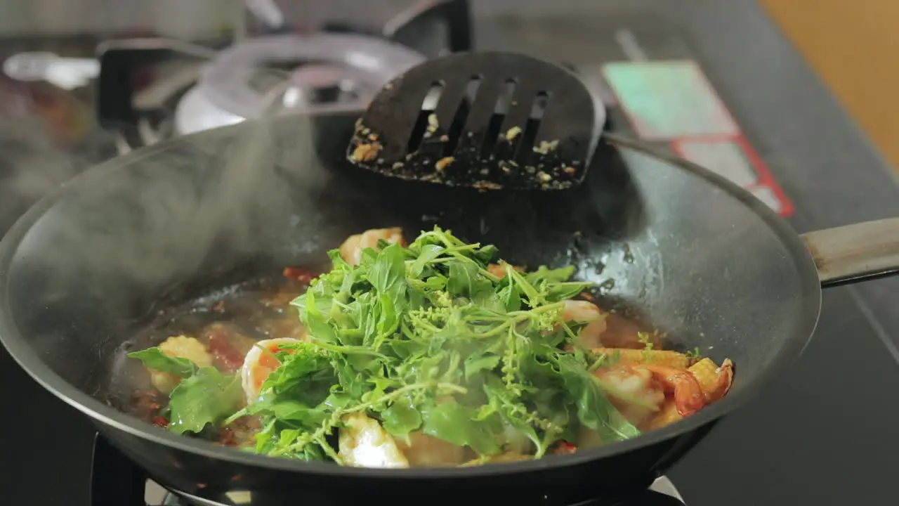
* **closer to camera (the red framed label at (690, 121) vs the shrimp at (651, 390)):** The shrimp.
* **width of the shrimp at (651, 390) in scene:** 0.021 meters.
